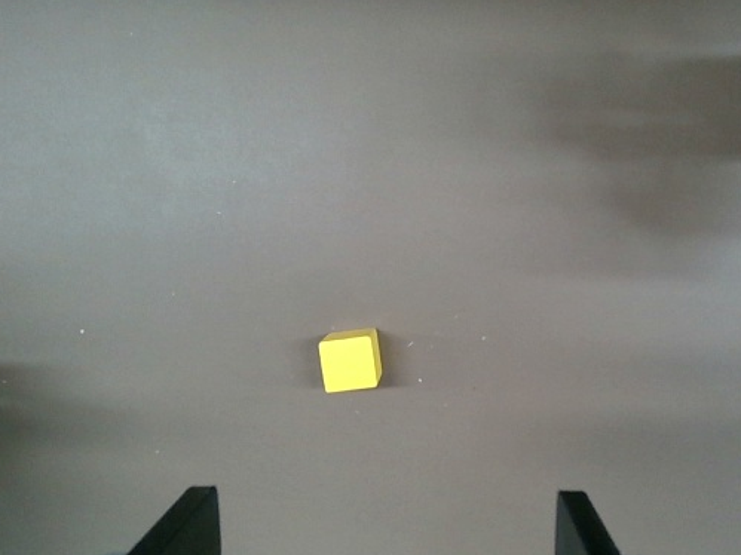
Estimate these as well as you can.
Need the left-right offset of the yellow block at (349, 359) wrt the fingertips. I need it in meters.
Probably 0.061 m left.
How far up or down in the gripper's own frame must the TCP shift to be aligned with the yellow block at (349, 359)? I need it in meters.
Move the gripper 0.042 m down.
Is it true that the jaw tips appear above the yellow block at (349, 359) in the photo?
No.
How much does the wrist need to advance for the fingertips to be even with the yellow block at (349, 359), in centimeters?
36.6 cm from the fingertips.
